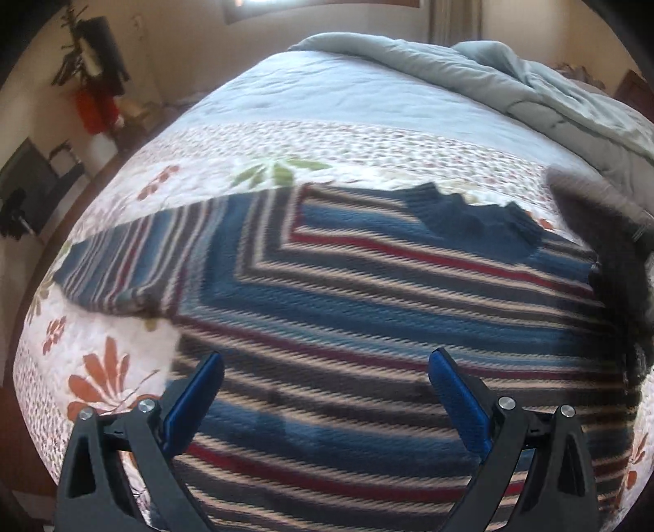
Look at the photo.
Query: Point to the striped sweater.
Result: x=368, y=311
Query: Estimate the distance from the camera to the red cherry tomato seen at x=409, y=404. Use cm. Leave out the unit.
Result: no red cherry tomato in view
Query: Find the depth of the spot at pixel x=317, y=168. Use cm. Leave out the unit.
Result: 34.4
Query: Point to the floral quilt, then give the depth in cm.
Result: x=122, y=361, 17.2 cm
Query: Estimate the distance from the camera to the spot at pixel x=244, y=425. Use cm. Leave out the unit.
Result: 14.1
